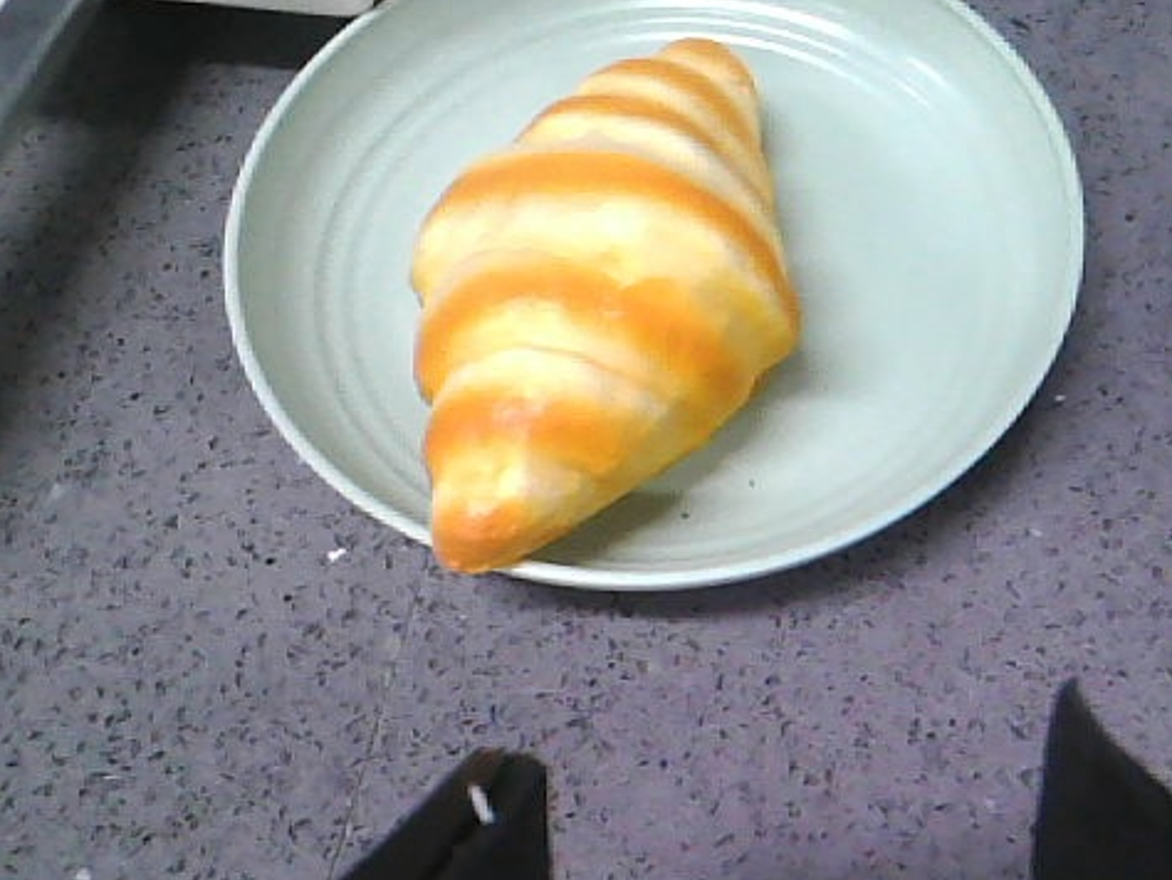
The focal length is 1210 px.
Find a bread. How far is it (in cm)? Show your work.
Pixel: (602, 280)
Opposite edges: (489, 155), (683, 454)
Apparent span = √((683 - 489)² + (454 - 155)²) = 356 px
Actual span ≈ 7.4 cm
Depth = focal length × actual span / apparent span = 1210 × 7.4 / 356 = 25.2 cm
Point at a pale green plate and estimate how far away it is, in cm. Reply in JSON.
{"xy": [921, 152], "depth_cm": 31.9}
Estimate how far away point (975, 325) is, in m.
0.292
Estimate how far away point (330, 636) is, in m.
0.267
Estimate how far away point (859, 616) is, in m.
0.267
